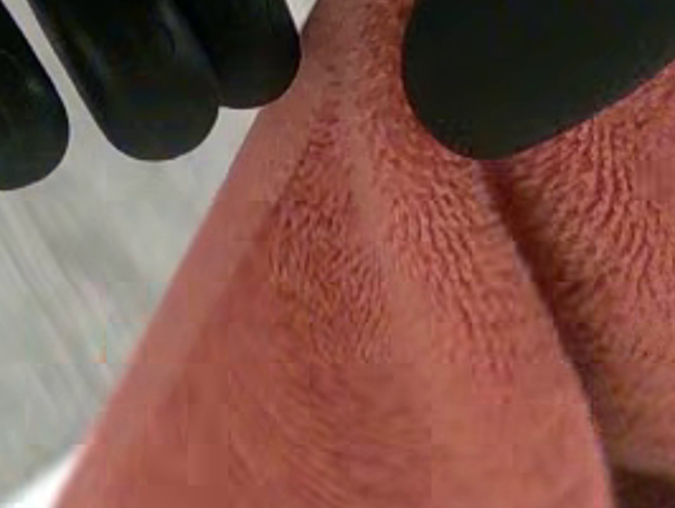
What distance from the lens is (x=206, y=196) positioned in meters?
0.68

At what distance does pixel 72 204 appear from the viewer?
630 millimetres

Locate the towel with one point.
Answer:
(419, 417)

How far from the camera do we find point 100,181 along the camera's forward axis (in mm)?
638

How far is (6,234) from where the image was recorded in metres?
0.61
